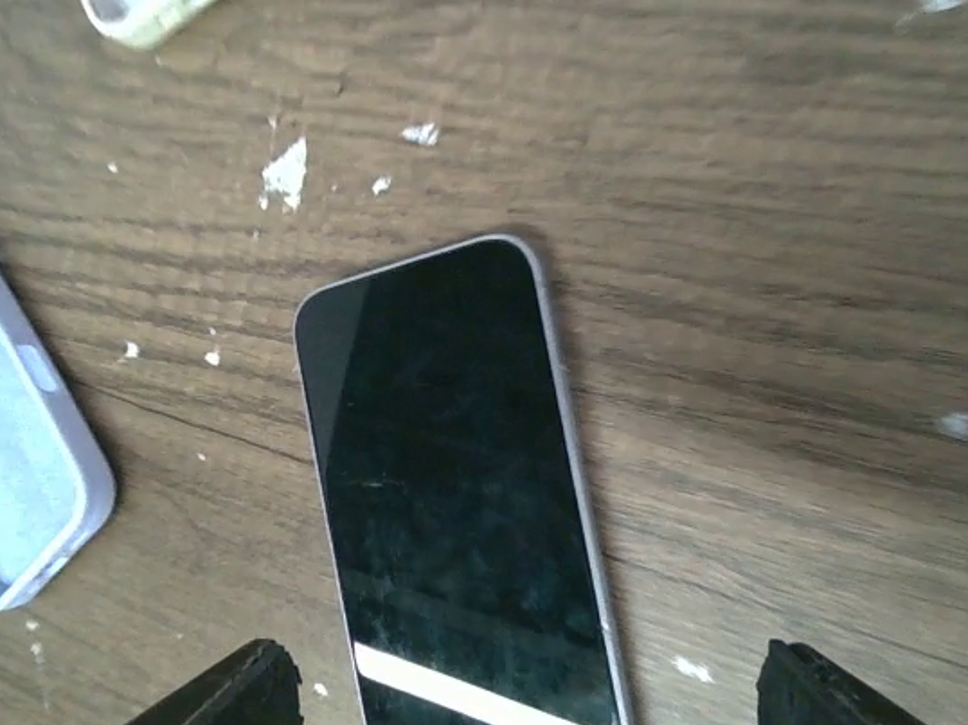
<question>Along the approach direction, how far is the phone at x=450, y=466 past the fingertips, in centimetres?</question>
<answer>8.3</answer>
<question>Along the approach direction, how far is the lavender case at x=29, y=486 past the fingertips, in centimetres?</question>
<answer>13.2</answer>
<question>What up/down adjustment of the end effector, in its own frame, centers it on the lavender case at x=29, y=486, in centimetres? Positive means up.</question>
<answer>-4.6</answer>
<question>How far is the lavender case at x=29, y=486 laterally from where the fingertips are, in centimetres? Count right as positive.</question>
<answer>-16.9</answer>
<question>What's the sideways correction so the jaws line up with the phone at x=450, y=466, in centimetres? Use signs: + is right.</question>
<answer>-1.9</answer>
